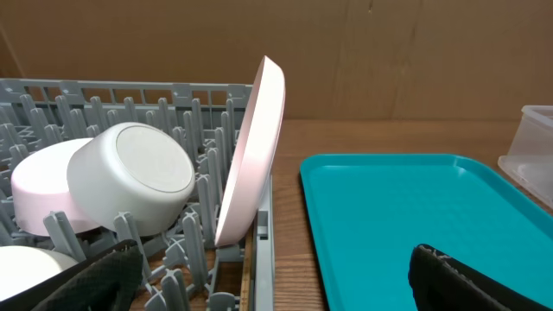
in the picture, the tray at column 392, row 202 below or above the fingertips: above
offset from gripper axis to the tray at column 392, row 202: right: 16 cm; down: 15 cm
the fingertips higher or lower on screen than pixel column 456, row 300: higher
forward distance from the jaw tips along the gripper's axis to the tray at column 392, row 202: 24 cm
